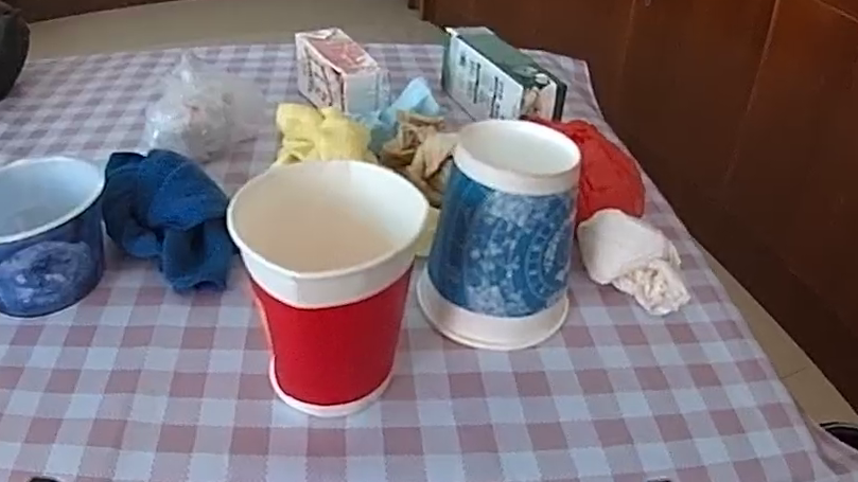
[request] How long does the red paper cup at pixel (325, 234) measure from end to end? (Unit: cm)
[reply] 9.4 centimetres
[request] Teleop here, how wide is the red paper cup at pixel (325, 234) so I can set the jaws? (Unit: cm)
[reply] 5.6 centimetres
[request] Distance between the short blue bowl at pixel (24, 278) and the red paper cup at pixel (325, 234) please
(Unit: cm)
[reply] 15.8 centimetres
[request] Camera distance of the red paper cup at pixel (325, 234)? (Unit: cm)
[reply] 21.4 centimetres
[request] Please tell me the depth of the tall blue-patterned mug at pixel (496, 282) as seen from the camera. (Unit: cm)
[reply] 26.5 centimetres
